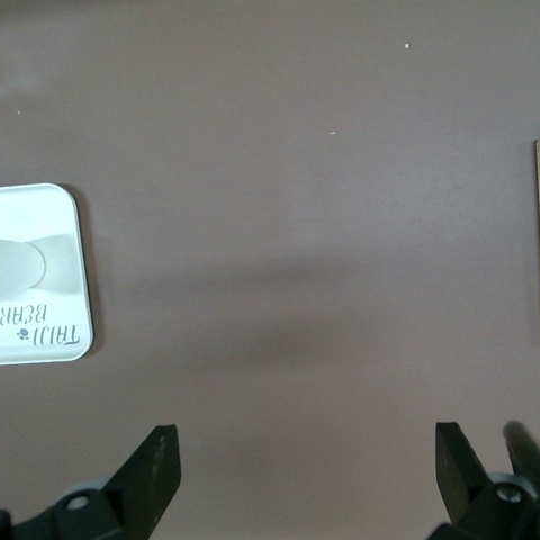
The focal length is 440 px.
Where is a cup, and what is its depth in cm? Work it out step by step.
Location: (9, 267)
Edges: (9, 241), (9, 295)
Apparent span = 295 - 241 = 54 px
Real span ~ 6.2 cm
Distance from the camera = focal length * real span / apparent span = 440 * 6.2 / 54 = 50.5 cm
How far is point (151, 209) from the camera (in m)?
0.526
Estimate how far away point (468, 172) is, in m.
0.496
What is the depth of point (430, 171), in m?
0.498
